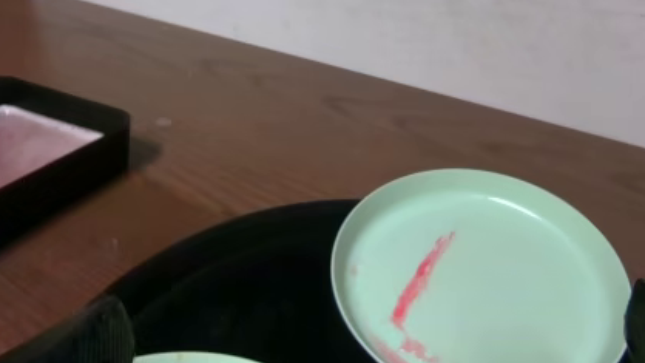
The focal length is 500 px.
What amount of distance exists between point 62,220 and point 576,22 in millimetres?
524

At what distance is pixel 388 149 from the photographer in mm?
504

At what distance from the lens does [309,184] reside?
1.460 feet

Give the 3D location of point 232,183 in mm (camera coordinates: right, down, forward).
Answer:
(-77, 1, 443)

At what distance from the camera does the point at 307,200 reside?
16.82 inches

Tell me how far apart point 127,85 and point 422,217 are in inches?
15.97

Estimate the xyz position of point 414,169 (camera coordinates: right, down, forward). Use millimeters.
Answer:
(89, -12, 475)

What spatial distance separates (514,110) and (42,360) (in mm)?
595

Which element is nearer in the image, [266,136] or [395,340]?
[395,340]

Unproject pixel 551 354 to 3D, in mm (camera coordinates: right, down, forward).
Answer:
(134, 101, 289)

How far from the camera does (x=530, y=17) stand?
0.53 metres

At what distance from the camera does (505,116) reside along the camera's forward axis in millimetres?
585

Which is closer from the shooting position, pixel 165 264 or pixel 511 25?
pixel 165 264

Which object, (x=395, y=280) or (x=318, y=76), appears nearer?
(x=395, y=280)

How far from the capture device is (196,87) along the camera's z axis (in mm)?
603

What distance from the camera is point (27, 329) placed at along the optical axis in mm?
310

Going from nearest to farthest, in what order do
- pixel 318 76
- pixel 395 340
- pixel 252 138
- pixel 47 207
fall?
pixel 395 340 < pixel 47 207 < pixel 252 138 < pixel 318 76

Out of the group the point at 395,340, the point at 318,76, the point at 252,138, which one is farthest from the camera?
the point at 318,76

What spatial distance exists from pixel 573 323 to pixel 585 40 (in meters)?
0.35

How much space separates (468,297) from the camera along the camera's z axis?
322 mm

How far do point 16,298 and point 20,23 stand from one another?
23.32 inches

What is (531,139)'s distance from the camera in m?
0.54

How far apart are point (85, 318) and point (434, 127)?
49.7 cm
